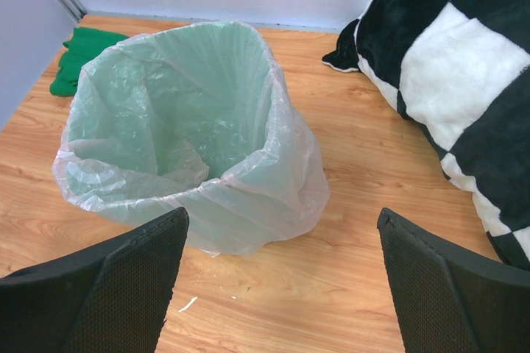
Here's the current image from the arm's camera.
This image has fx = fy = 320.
Prompt: How much do the fingers need to go left or right to get in line with the cushion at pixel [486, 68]?
Response: Around 8.8 inches to the right.

Prompt: The trash bag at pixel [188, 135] is on the left or the right of the end effector?
Response: Left, I think.

Prompt: Work out how far the trash bag is from the camera's viewpoint.
Response: Approximately 19.5 inches.

